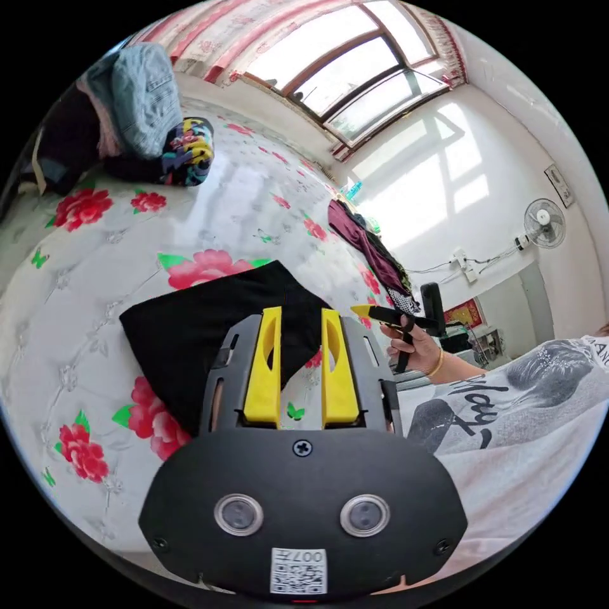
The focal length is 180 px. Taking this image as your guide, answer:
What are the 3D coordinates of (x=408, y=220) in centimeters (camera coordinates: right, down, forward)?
(110.5, -96.7, 161.9)

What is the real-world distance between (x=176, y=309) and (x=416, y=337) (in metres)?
0.40

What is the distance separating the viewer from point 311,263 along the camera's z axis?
0.57m

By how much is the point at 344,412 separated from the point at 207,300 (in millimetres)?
289

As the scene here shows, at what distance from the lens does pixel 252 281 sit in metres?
0.36

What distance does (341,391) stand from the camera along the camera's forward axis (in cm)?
7.0

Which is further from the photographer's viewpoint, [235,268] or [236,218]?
[236,218]

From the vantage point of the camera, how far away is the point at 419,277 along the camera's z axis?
1.70 meters

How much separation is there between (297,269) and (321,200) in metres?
0.84

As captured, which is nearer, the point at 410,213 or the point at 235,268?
the point at 235,268

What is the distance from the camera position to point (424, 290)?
12.41 inches

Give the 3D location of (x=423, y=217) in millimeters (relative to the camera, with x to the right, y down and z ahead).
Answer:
(1235, -979, 1513)

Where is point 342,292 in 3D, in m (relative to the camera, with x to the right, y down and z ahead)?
(0.125, -0.060, 0.632)

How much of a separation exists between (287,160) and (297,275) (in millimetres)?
1215

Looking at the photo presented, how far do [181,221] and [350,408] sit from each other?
1.458 feet

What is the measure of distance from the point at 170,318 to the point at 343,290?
54.9cm

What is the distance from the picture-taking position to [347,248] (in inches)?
36.67

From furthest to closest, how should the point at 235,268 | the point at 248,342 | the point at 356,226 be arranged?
the point at 356,226 > the point at 235,268 > the point at 248,342

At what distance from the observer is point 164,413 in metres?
0.17

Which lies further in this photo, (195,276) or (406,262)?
(406,262)

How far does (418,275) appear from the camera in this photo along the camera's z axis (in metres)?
1.70

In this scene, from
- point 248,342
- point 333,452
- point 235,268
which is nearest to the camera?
point 333,452

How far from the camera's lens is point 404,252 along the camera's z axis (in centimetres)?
174.0
